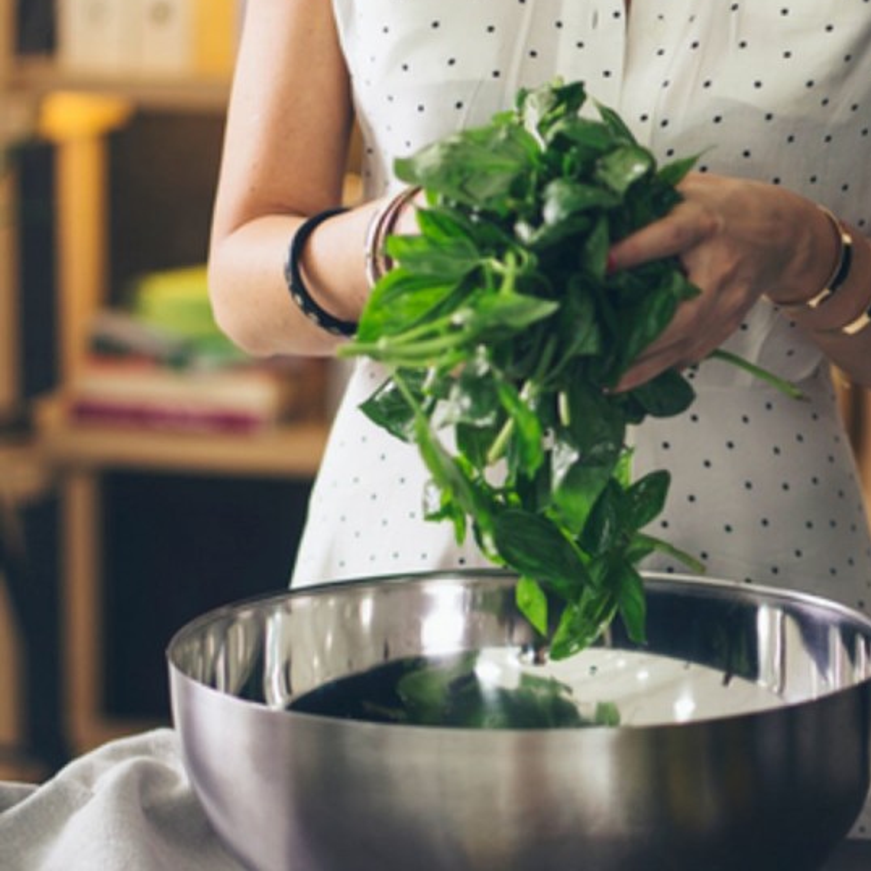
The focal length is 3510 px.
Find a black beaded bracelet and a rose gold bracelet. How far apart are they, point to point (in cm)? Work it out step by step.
Black beaded bracelet: pixel (298, 282), depth ≈ 222.4 cm
Rose gold bracelet: pixel (384, 233), depth ≈ 212.3 cm
Offset in the image plane ≈ 7.2 cm
Depth offset = 222.4 - 212.3 = 10.1 cm
Total distance = √(offset in the image plane² + depth offset²) = √(7.2² + 10.1²) = 12.4 cm
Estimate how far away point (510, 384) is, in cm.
179.4
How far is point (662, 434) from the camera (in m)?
2.424
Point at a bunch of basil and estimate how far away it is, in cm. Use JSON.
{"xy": [536, 350], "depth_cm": 178.4}
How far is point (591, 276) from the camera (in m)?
1.809
